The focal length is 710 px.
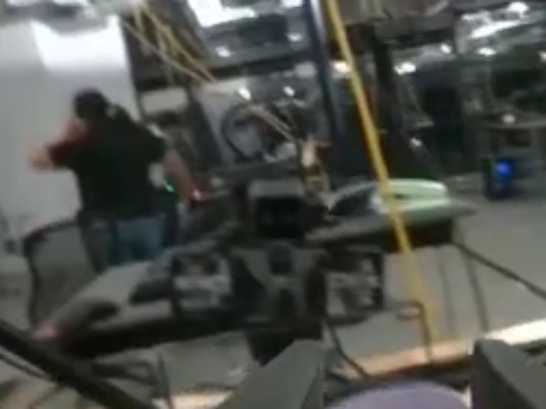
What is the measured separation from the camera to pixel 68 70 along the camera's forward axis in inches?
212.97

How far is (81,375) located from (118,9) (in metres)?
4.956

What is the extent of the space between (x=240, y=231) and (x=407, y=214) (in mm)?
666

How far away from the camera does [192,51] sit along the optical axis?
5.397 m

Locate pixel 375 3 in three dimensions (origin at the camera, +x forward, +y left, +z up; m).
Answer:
(5.886, -0.851, 1.649)

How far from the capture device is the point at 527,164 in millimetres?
6127

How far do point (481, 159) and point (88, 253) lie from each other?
3.901m

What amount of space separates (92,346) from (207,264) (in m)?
0.703

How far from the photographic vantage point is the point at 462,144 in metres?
6.191

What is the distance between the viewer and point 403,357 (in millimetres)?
906

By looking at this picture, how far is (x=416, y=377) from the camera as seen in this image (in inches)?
32.21

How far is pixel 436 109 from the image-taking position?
6.056m

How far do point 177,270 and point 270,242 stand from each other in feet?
0.270

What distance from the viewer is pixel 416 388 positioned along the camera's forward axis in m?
0.367

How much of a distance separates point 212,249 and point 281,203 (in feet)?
0.238

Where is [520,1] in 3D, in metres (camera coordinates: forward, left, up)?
(5.859, -2.078, 1.699)

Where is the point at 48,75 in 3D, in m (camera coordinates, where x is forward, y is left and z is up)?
(5.400, 1.616, 0.934)

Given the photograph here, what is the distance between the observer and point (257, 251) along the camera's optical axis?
0.587 meters
